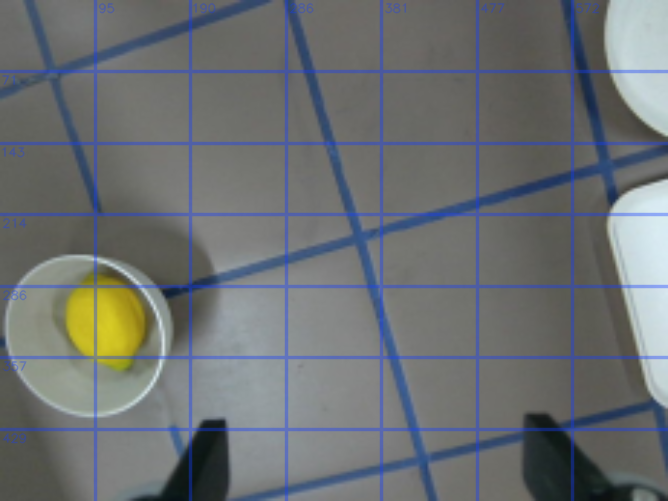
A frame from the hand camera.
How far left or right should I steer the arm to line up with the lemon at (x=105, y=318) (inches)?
8.7 inches left

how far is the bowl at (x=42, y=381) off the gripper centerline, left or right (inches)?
11.3 inches left

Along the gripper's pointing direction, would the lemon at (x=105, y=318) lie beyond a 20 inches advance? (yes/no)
no

